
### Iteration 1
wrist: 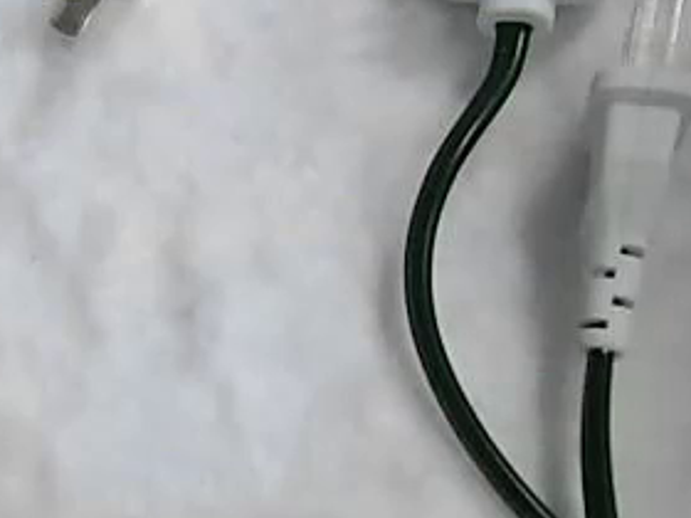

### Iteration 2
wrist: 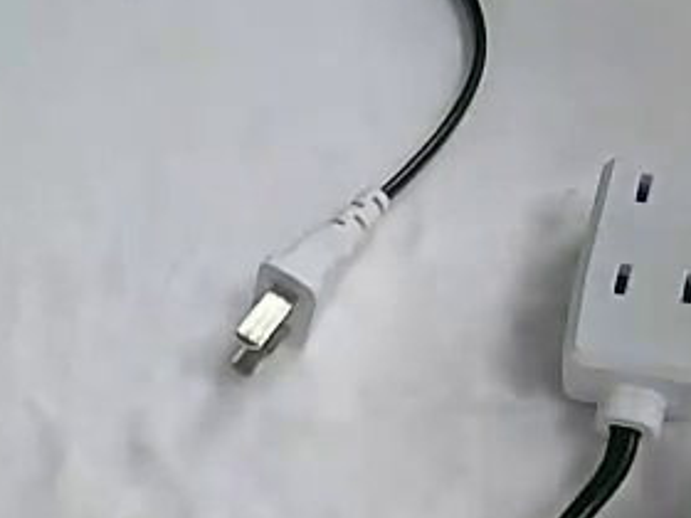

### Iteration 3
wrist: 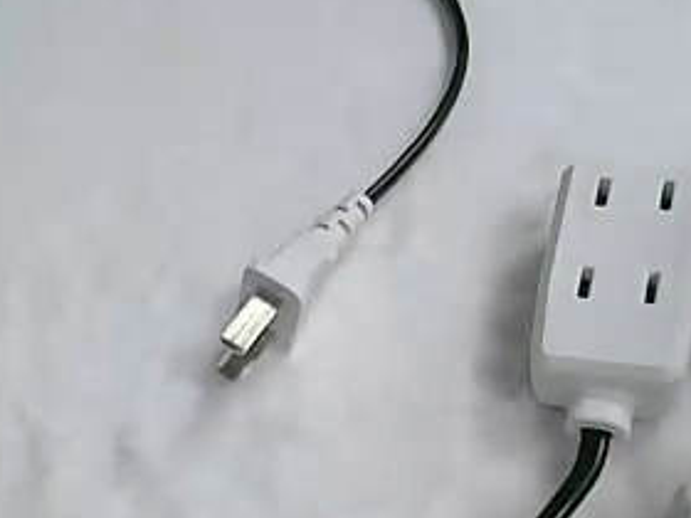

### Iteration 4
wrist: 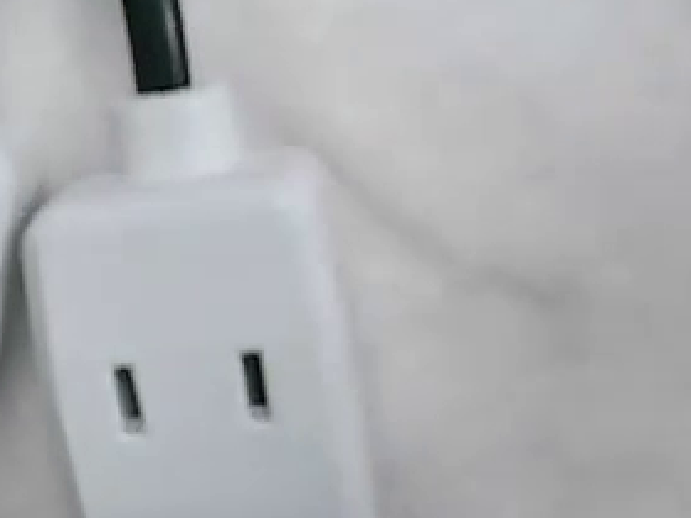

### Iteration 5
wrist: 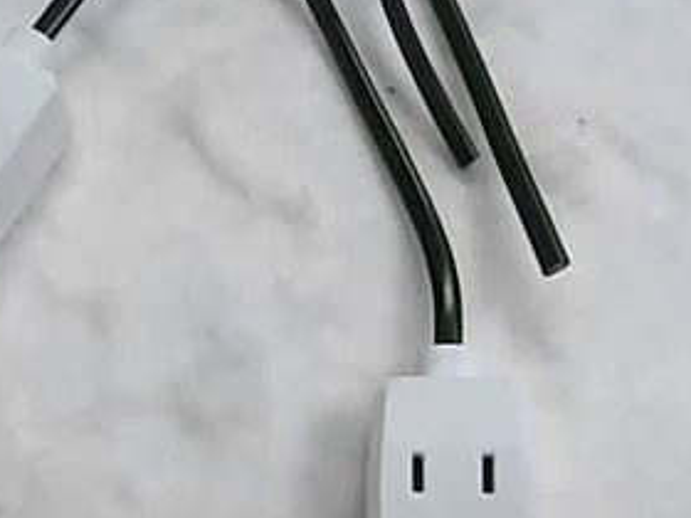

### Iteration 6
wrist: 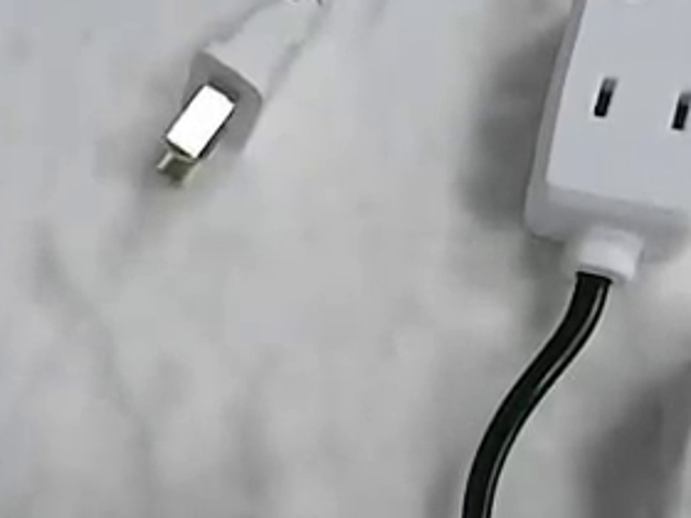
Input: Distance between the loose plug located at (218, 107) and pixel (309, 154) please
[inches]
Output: approx. 0.8 inches
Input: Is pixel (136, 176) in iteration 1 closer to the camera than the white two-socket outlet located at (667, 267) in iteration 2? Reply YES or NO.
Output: YES
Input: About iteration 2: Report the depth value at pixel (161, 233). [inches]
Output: approx. 9.1 inches
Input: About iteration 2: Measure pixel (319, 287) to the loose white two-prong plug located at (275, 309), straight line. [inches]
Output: approx. 0.4 inches
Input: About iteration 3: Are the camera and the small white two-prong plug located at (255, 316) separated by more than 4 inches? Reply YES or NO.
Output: YES
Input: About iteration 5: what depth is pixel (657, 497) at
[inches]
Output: approx. 7.7 inches
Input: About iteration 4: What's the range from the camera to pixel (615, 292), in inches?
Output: approx. 4.6 inches
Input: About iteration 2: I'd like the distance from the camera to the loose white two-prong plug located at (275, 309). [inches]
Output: approx. 7.9 inches
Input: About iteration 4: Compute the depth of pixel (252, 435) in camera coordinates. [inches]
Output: approx. 4.2 inches
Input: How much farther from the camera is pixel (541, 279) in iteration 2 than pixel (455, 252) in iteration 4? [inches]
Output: 4.0 inches
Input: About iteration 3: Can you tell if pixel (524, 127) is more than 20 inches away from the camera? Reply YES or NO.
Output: NO
